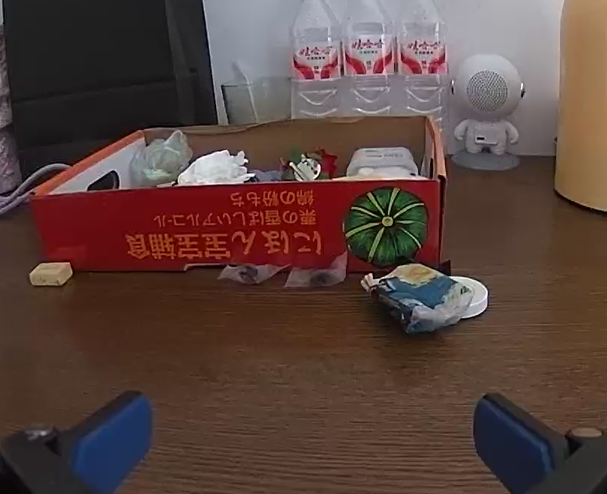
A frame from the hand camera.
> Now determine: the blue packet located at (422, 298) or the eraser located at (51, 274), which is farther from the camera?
eraser
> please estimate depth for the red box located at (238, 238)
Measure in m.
0.401
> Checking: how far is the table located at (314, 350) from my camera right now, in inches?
12.4
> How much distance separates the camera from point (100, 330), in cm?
35.3
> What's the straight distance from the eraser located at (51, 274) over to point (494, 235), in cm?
36.1
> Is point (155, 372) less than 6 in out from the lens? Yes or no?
no
